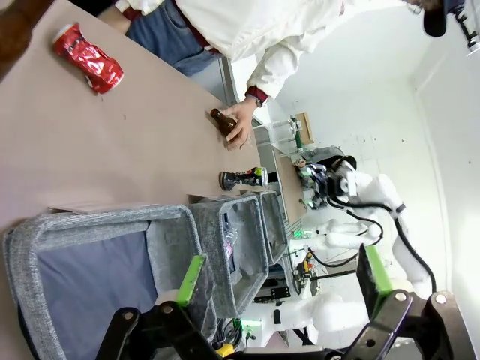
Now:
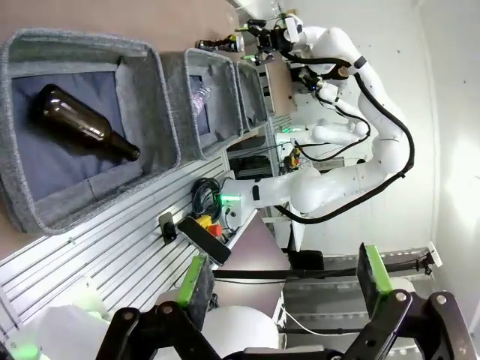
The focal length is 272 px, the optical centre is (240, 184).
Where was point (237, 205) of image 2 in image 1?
[257, 329]
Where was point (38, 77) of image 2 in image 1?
[66, 248]
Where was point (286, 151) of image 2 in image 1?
[300, 258]
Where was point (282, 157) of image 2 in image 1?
[295, 265]
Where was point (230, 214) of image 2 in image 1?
[250, 337]
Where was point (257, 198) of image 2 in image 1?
[278, 321]
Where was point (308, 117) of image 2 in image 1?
[317, 216]
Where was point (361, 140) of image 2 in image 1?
[374, 243]
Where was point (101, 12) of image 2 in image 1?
[127, 157]
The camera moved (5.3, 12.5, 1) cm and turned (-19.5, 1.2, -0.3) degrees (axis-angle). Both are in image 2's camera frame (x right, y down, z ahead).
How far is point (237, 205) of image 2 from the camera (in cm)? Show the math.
Same point in image 1: (257, 329)
Lens distortion: too large to triangulate
Estimated depth: about 103.2 cm
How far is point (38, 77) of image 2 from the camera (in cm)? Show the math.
Same point in image 1: (66, 248)
Lens distortion: too large to triangulate
Estimated depth: about 27.2 cm
